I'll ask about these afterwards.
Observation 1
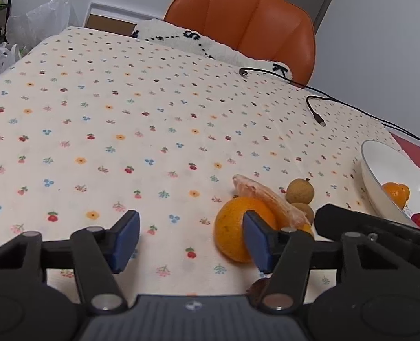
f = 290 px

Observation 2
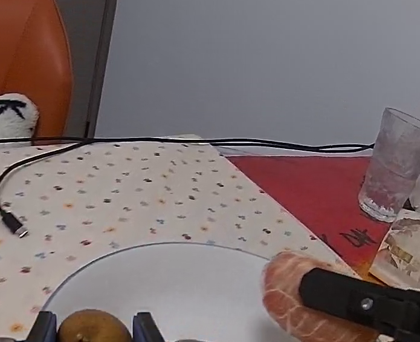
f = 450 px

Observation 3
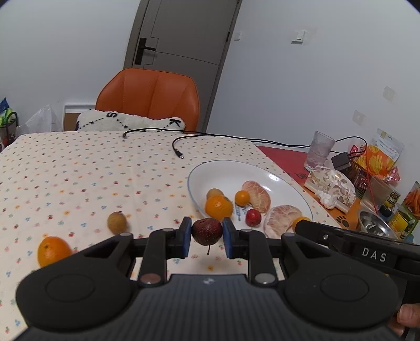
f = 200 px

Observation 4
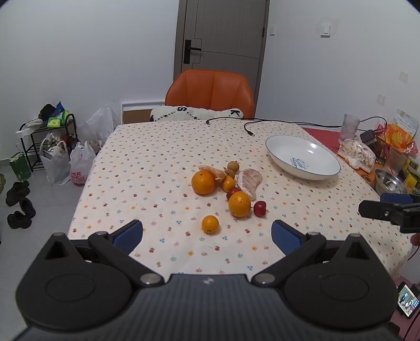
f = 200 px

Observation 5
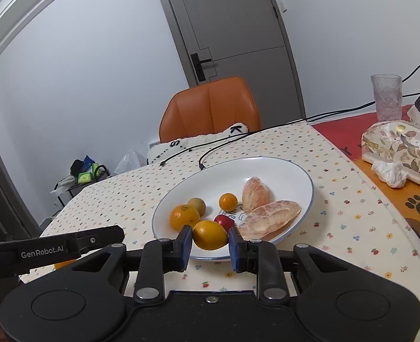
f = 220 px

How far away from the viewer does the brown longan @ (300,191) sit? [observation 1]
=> roughly 24.5 cm
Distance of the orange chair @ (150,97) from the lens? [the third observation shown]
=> roughly 81.6 cm
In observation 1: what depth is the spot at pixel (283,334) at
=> roughly 5.2 cm
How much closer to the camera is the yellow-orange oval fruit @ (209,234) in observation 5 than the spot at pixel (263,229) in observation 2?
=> 28.7 cm
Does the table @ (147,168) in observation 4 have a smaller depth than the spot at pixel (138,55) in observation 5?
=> yep
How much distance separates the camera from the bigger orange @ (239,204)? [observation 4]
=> roughly 28.7 cm
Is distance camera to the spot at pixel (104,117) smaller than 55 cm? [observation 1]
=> yep
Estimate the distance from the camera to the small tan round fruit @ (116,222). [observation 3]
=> roughly 20.0 cm
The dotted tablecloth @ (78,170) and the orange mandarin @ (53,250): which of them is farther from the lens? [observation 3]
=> the dotted tablecloth
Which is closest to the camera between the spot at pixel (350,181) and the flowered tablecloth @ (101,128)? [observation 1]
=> the flowered tablecloth @ (101,128)
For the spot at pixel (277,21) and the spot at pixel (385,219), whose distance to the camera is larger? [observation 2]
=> the spot at pixel (277,21)
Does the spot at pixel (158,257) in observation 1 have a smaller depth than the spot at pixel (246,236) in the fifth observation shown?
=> yep
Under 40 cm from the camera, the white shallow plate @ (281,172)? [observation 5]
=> yep
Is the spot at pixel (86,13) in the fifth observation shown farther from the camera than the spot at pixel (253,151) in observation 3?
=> yep
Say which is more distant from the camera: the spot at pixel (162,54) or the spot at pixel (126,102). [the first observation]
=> the spot at pixel (162,54)
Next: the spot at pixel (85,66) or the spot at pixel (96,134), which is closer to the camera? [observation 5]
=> the spot at pixel (85,66)
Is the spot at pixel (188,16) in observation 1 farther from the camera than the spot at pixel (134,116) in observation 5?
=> nope
